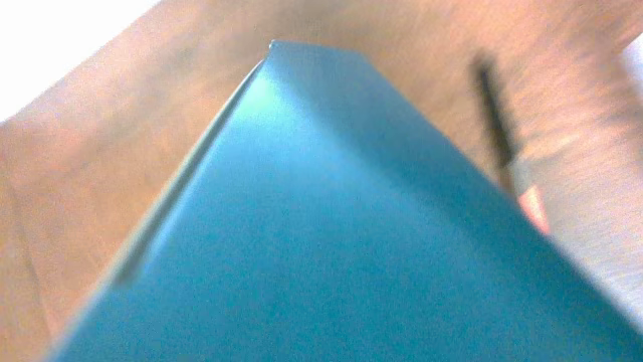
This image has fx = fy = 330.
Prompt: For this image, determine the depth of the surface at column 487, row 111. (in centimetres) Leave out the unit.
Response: 26.6

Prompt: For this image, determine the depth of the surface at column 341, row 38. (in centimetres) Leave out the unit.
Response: 30.6

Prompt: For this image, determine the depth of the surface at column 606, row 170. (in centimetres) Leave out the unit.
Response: 24.0

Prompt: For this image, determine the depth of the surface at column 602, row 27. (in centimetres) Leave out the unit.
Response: 24.2

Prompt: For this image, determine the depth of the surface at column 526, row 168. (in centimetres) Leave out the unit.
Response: 25.6

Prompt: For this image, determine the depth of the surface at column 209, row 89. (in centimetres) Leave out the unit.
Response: 35.0

